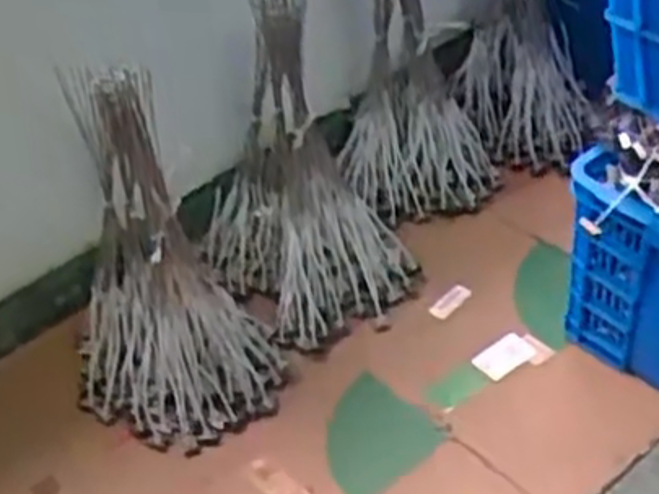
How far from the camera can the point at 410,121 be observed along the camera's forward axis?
2079 mm

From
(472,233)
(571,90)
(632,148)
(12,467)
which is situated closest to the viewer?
(632,148)

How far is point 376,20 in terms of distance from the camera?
6.258ft

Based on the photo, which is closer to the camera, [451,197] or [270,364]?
[270,364]

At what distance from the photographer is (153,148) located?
158.3 centimetres

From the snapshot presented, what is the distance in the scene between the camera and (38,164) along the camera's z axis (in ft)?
5.723

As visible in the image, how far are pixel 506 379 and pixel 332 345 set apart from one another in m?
0.315

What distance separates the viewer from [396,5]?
189.9cm

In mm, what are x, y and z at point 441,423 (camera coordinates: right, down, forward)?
(177, 277, 1650)

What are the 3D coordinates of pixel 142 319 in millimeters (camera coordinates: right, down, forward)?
(-306, 119, 1744)

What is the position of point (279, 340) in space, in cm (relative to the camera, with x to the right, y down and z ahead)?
(-8.8, 16.3, 184.7)

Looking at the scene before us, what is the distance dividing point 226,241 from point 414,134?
0.426 metres

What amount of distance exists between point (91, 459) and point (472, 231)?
80.4 centimetres

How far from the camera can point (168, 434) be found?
1.734m

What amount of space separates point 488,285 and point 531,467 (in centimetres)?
42.2

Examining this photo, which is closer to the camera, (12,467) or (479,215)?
(12,467)

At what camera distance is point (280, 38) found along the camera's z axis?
1.600 meters

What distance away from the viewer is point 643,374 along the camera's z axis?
168.2 centimetres

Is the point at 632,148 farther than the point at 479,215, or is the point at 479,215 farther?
the point at 479,215

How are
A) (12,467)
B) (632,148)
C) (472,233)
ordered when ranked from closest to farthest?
(632,148) < (12,467) < (472,233)

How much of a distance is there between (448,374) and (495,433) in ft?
0.712

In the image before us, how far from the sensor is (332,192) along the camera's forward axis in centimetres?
194.2

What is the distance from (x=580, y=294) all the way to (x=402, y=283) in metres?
0.364
